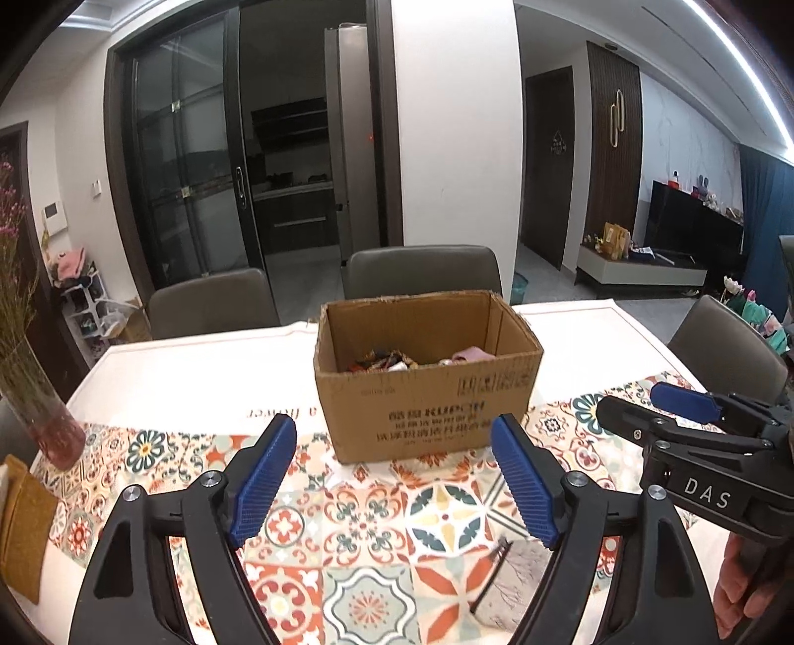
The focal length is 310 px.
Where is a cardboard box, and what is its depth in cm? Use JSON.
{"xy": [428, 408], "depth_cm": 30.4}
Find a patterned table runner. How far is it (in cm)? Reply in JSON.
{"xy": [373, 554], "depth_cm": 25.9}
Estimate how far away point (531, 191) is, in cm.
296.4
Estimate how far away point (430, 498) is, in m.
0.31
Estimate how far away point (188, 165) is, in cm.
110.7
